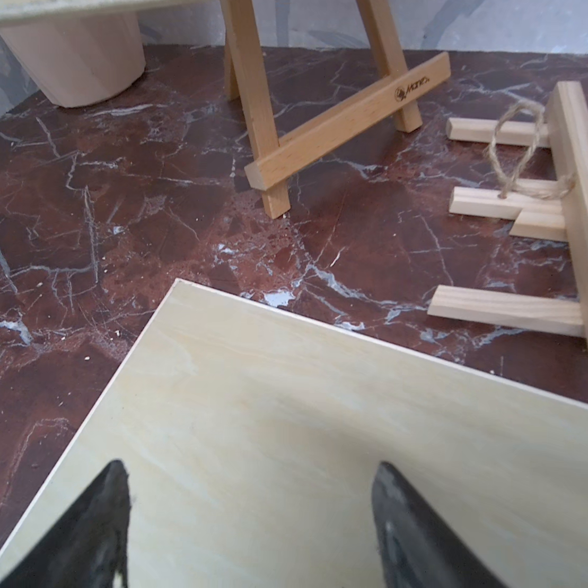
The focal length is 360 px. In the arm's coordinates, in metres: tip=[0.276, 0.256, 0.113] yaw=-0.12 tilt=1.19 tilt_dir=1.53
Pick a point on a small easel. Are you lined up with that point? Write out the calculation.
Small easel: at (284, 154)
Where the gripper would land, going straight down: (289, 532)
Offset right in the image ≈ 0.018 m
Offset up in the image ≈ 0.205 m
Image right, in the arm's axes = (cos(yaw), sin(yaw)) = (cos(-0.12), sin(-0.12)) = (0.993, -0.120)
Image up, in the arm's axes = (-sin(yaw), cos(yaw)) = (0.120, 0.993)
Move = offset right × image right + offset up × image up = 0.018 × (0.993, -0.120) + 0.205 × (0.120, 0.993) = (0.042, 0.201) m
Target = tip + move = (0.276, 0.256) + (0.042, 0.201) = (0.318, 0.457) m
Distance to move = √(0.042² + 0.201²) = 0.205 m
Lined up (within 0.02 m)? 0.205 ≥ 0.02, so no
